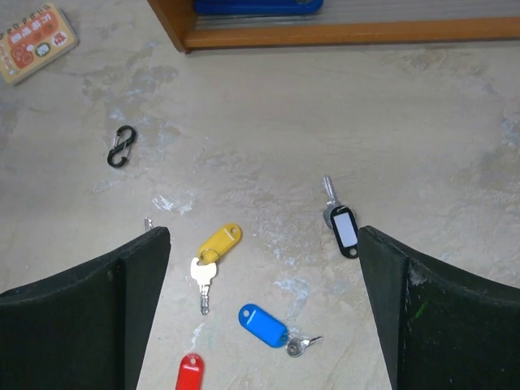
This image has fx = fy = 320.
In order to align with the red tag, should the arm translate left or right? Tell me briefly.
Left, I think.
How far sideways must you move the gripper to be aligned with the blue-tagged key at [262, 323] (centimeters)? Answer in a sentence.
I'd say 0.2 cm to the left.
Which way should I jog the tool to line it up with the white-tagged key at [342, 225], left or right? Tell me briefly.
My answer: right.
Along the direction of approach, how far does the white-tagged key at [342, 225] lie ahead of the tips (centimeters)? Tell me briefly.
8.3 cm more.
Quick one: lateral offset from the jaws to the yellow-tagged key at [219, 244] (centimeters)? Answer in a sentence.
I'd say 4.3 cm to the left.
